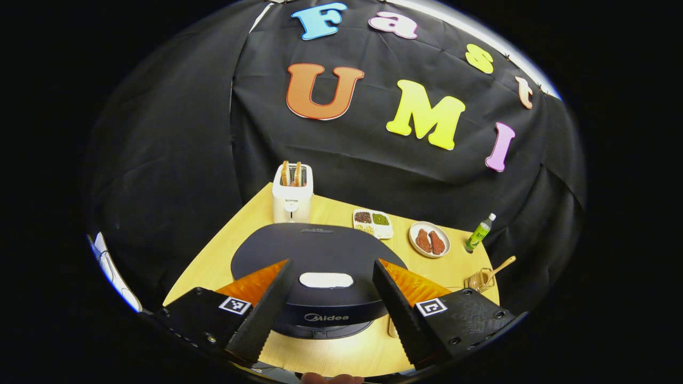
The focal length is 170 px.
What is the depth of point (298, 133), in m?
0.68
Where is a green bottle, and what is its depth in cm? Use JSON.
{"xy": [482, 230], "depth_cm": 47.7}
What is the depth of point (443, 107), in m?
0.54
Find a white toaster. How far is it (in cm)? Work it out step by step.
Location: (292, 198)
Endpoints: (272, 193), (312, 193)
Size in pixels = 312 - 272 = 40 px
Actual size: about 11.3 cm
Depth = focal length * actual size / size in pixels = 170 * 11.3 / 40 = 48.0 cm
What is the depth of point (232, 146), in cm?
69.5
